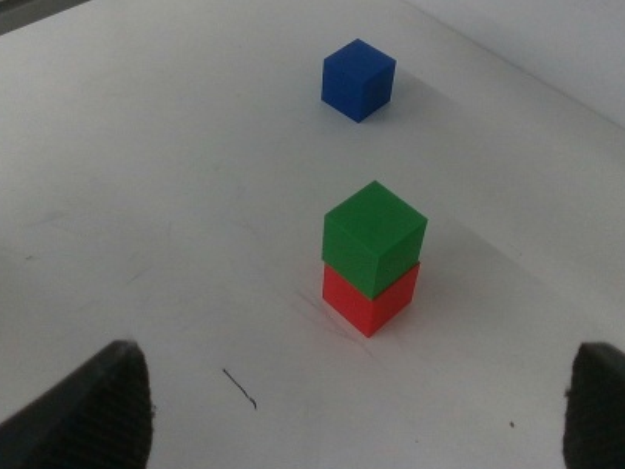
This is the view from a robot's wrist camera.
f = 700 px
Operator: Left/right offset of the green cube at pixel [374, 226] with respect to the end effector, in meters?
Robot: right by 0.026 m
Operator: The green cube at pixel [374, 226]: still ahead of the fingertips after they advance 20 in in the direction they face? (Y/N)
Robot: N
